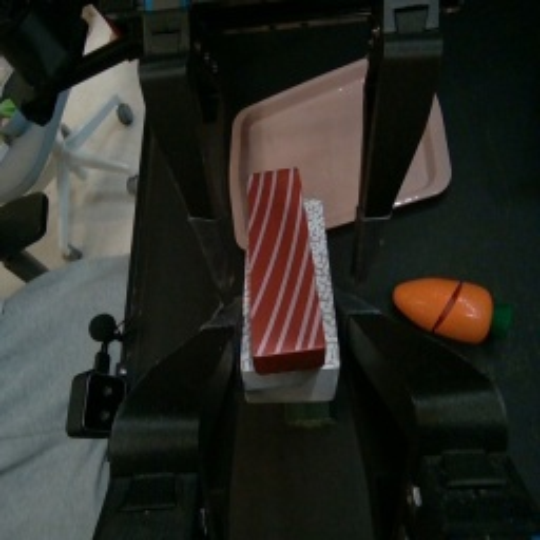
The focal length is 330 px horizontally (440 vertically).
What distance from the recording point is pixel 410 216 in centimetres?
31.9

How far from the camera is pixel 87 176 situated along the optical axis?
60.63 inches

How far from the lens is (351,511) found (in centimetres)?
26.2

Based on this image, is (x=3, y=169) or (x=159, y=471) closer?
(x=159, y=471)

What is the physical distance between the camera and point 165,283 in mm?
398

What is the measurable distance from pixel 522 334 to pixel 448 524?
258 mm

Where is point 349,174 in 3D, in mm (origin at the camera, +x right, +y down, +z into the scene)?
(82, -75, 351)

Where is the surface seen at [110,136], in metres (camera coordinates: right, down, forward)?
(-0.772, -0.476, 1.578)

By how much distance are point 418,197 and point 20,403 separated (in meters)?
0.603

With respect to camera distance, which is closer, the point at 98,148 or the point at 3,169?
the point at 3,169

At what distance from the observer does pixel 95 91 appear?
174.4 centimetres

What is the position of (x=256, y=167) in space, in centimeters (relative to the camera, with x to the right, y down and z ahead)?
(-1.8, -9.0, 39.5)

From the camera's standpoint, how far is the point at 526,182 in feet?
0.965

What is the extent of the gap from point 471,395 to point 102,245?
59.25 inches

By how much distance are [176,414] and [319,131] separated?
348mm

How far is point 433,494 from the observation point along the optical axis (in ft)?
0.219

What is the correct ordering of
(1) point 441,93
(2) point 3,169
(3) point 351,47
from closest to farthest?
(1) point 441,93
(3) point 351,47
(2) point 3,169

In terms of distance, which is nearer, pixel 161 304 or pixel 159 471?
pixel 159 471

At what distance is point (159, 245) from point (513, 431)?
15.13 inches

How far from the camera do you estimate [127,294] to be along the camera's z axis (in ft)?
1.356

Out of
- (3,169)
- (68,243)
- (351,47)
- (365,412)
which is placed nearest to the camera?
(365,412)

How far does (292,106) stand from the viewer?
1.327ft

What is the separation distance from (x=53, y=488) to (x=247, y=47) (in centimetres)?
53.5
